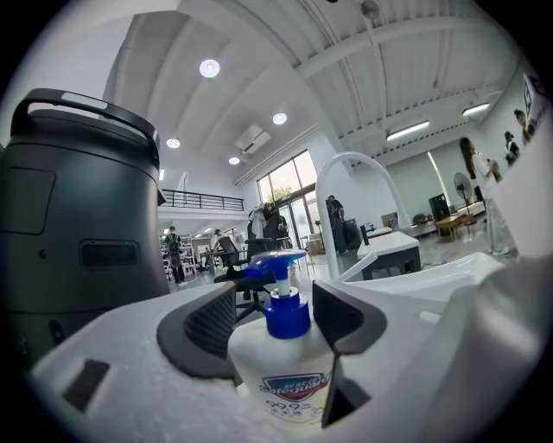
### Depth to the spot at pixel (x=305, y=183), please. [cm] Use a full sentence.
The estimated depth of the spot at pixel (x=305, y=183) from the camera is 539.1 centimetres.

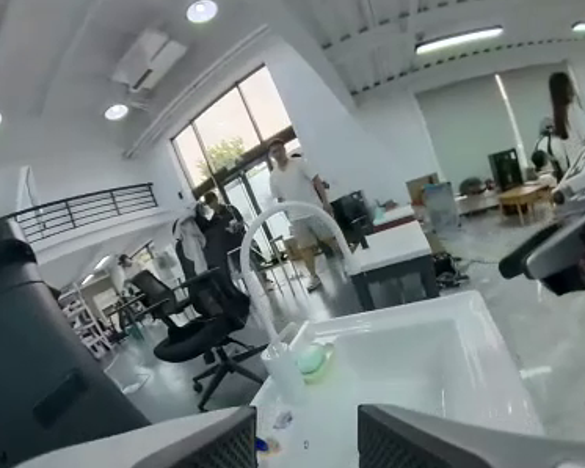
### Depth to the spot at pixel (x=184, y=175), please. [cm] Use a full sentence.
The estimated depth of the spot at pixel (x=184, y=175) from the camera is 630.6 centimetres.

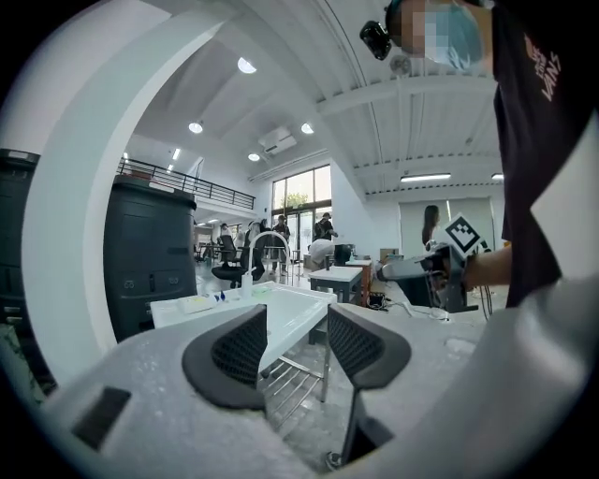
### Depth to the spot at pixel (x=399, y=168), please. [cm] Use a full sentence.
The estimated depth of the spot at pixel (x=399, y=168) from the camera is 257.6 centimetres.

